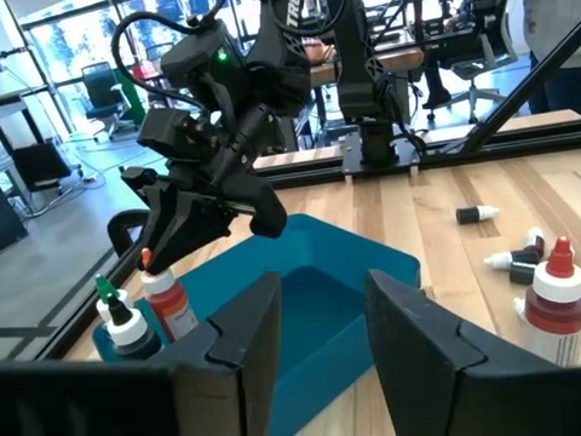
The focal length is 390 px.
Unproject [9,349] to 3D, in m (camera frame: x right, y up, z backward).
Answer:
(-1.361, -0.635, -1.866)

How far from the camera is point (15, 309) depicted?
2.182m

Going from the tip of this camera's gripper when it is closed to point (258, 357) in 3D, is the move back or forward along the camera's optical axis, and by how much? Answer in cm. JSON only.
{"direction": "back", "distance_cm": 3.9}

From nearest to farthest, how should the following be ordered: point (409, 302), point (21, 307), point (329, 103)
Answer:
point (409, 302) < point (21, 307) < point (329, 103)

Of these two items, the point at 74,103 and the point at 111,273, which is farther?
the point at 74,103

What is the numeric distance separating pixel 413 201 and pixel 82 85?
4927 mm

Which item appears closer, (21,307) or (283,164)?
(283,164)

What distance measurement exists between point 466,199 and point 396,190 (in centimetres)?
10.5

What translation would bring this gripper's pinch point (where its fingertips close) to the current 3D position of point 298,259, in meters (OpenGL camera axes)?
(0.000, -0.030, -0.363)

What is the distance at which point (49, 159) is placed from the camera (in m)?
3.598

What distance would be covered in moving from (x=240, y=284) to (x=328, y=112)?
285.8 centimetres

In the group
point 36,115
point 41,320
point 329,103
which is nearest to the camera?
point 41,320

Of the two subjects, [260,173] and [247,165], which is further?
[260,173]

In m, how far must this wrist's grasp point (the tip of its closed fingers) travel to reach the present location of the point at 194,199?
0.248

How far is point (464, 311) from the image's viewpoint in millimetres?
363

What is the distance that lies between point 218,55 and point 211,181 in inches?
4.50

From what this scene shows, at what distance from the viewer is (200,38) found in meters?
0.356

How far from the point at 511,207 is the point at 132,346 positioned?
46.1 centimetres

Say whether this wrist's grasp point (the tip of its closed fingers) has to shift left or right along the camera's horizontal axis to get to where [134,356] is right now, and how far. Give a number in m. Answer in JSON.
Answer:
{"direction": "left", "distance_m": 0.129}

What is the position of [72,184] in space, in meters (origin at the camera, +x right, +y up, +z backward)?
(-2.211, 0.337, -3.943)

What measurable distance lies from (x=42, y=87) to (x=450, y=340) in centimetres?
479.2

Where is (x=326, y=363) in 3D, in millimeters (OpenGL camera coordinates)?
(26, -106, -284)

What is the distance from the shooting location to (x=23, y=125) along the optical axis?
12.185ft

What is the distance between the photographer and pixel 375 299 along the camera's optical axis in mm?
93

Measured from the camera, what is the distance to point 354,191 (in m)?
0.633

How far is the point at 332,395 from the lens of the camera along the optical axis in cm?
30.5

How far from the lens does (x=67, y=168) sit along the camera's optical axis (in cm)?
367.4
